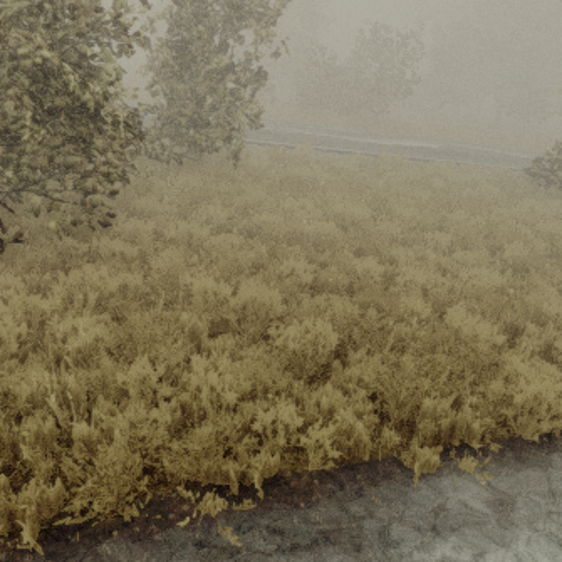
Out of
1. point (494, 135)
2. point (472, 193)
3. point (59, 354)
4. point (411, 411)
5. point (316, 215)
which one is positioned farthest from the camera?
point (494, 135)

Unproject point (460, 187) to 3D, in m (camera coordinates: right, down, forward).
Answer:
(5.19, -2.70, 14.69)

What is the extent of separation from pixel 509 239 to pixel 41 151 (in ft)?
26.7

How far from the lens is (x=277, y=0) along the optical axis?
10.9 meters

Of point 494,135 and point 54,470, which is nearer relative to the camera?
point 54,470

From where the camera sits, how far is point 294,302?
708cm

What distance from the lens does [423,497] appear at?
4491mm

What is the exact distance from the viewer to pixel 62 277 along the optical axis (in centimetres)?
631

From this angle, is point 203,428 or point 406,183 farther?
point 406,183

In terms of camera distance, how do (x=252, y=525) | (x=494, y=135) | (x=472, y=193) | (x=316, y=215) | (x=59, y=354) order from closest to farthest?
(x=252, y=525) < (x=59, y=354) < (x=316, y=215) < (x=472, y=193) < (x=494, y=135)

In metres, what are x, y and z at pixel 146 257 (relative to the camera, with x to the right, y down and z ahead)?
(-1.81, -0.34, 8.07)

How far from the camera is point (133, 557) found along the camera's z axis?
393 centimetres

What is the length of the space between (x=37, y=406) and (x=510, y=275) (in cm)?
705

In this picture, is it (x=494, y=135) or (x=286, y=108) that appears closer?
(x=286, y=108)

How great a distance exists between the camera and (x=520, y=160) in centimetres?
2284

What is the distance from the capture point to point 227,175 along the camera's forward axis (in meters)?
12.9

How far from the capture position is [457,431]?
4.97 m

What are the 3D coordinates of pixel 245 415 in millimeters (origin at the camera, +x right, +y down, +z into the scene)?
(-266, 1177, 4861)

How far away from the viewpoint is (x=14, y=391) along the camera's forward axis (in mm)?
5064

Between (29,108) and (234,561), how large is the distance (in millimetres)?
5509
